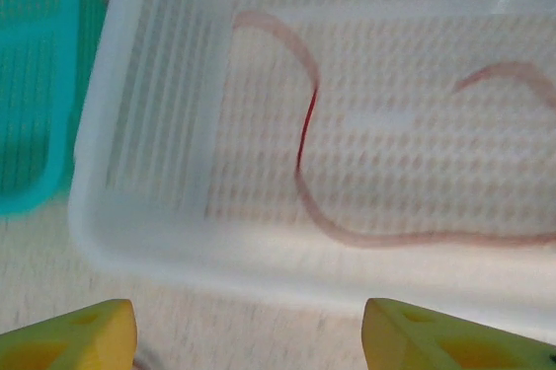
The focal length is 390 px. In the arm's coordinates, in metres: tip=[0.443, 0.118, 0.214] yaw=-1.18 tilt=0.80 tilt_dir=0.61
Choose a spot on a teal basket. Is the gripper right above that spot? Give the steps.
Teal basket: pixel (16, 8)
Spot straight below the gripper: (292, 311)
Error right in the image ≈ -0.274 m
Error up in the image ≈ 0.288 m
Image right, in the arm's axes = (cos(yaw), sin(yaw)) = (cos(-1.18), sin(-1.18)) = (0.381, -0.925)
Image up, in the arm's axes = (-sin(yaw), cos(yaw)) = (0.925, 0.381)
Move = error right × image right + error up × image up = -0.274 × (0.381, -0.925) + 0.288 × (0.925, 0.381) = (0.162, 0.363) m
New position = tip + move = (0.443, 0.118) + (0.162, 0.363) = (0.605, 0.481) m
Length of the move = √(0.162² + 0.363²) = 0.398 m
Lined up (within 0.02 m)? 0.398 ≥ 0.02, so no
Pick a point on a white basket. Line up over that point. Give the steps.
White basket: pixel (185, 196)
Spot straight below the gripper: (292, 311)
Error right in the image ≈ -0.090 m
Error up in the image ≈ 0.083 m
Image right, in the arm's axes = (cos(yaw), sin(yaw)) = (cos(-1.18), sin(-1.18)) = (0.381, -0.925)
Image up, in the arm's axes = (-sin(yaw), cos(yaw)) = (0.925, 0.381)
Move = error right × image right + error up × image up = -0.090 × (0.381, -0.925) + 0.083 × (0.925, 0.381) = (0.042, 0.115) m
New position = tip + move = (0.443, 0.118) + (0.042, 0.115) = (0.485, 0.233) m
Length of the move = √(0.042² + 0.115²) = 0.122 m
Lined up already (within 0.02 m)? 0.122 ≥ 0.02, so no
